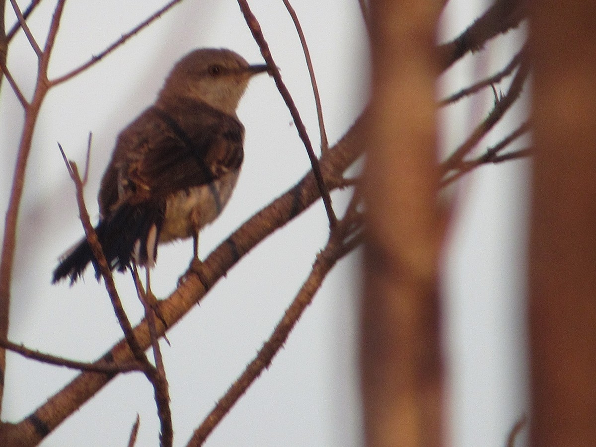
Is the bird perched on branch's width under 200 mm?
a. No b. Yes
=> b.
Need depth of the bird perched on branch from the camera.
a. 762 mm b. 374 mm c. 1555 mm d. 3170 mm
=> a.
